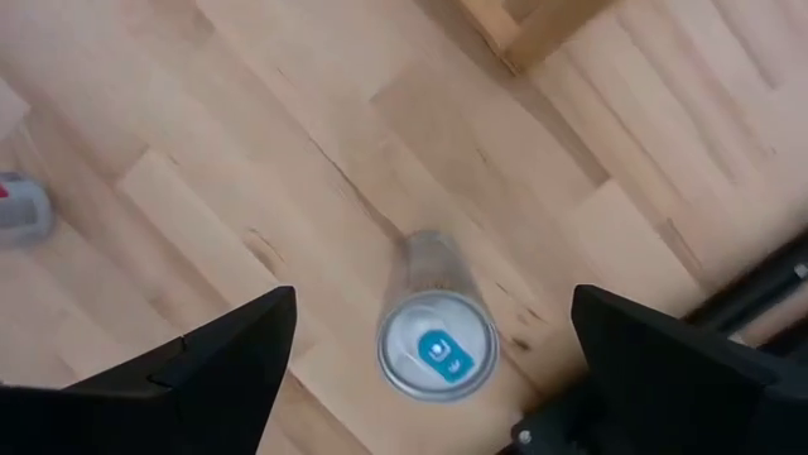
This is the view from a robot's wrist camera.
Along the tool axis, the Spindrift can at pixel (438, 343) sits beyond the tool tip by 4.6 cm.
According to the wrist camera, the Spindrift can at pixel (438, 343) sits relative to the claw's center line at 4.7 cm down.
